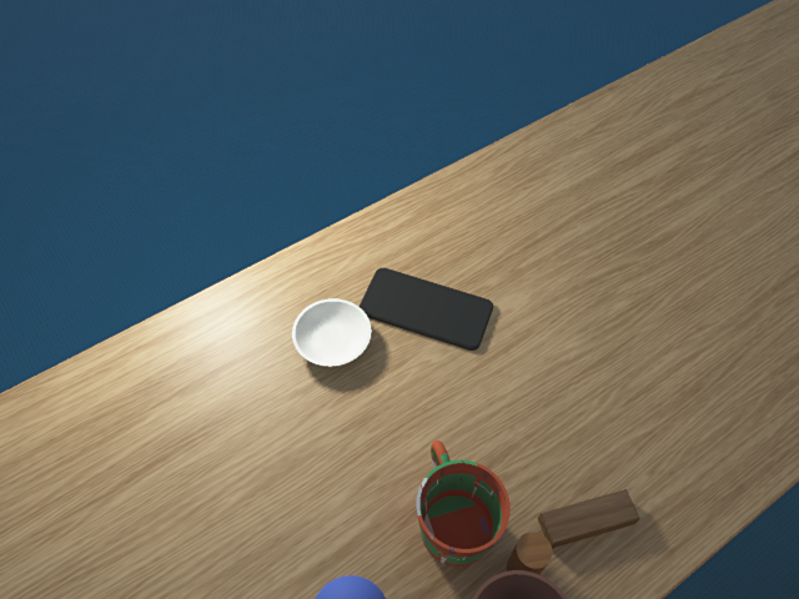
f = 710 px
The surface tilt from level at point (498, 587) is 81 deg.
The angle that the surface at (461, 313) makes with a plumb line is 90 deg.
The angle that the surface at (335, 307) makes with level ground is 55 deg.
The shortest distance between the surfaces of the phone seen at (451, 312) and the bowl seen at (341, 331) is 12 millimeters.
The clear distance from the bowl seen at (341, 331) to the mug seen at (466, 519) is 128 millimeters.
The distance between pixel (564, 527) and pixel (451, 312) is 257 millimeters.
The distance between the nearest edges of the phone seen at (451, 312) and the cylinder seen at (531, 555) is 213 millimeters.
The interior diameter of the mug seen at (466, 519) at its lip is 74 millimeters.
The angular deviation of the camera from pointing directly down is 34 deg.
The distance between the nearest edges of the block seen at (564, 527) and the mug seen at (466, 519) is 42 millimeters.
